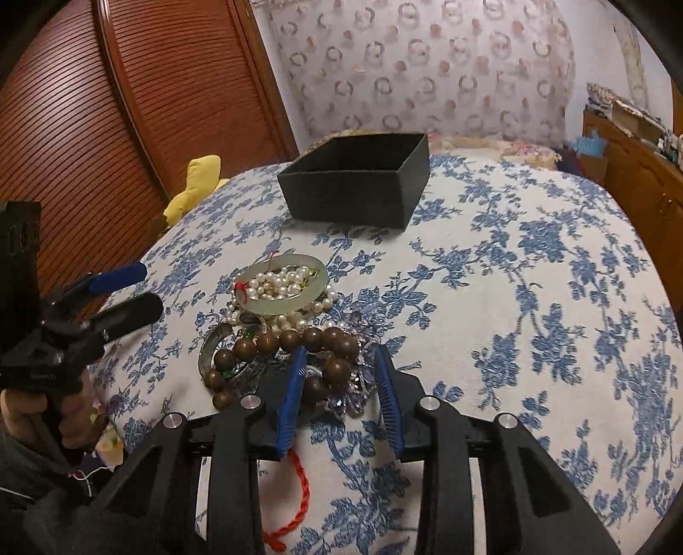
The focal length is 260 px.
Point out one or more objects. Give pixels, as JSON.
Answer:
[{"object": "wooden wardrobe", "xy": [106, 106]}, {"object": "red cord", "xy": [306, 492]}, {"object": "pearl strand", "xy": [278, 283]}]

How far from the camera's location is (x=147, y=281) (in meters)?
0.290

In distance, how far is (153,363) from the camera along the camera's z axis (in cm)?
18.5

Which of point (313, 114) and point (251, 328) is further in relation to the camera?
point (313, 114)

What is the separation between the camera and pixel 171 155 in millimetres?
721

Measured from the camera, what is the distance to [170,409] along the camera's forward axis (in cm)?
15.1

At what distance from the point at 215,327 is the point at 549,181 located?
41.9 cm

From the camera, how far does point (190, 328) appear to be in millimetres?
205

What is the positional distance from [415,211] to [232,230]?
22.3 centimetres

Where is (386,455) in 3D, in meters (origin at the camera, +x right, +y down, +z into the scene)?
(0.023, 0.083, 0.110)

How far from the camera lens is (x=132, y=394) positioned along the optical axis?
0.165 metres

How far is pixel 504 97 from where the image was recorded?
1.238 metres

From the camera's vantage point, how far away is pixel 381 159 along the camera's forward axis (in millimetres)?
303

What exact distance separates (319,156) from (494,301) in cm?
25.7

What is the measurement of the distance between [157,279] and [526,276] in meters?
0.397

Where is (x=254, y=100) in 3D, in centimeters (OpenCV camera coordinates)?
(-42.8, -93.4, 101.7)

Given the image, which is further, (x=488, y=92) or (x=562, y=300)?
(x=488, y=92)

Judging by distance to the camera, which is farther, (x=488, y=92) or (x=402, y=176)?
(x=488, y=92)
